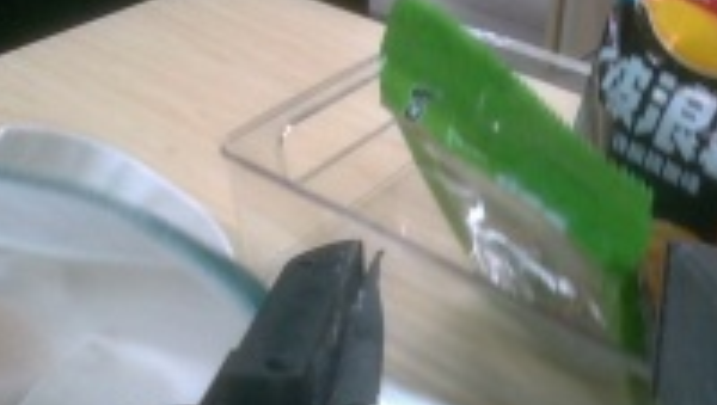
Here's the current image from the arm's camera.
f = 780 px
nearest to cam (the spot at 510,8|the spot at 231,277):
The spot at 231,277.
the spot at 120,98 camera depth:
51 cm.
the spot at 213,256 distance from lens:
17 cm.
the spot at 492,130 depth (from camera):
22 cm.
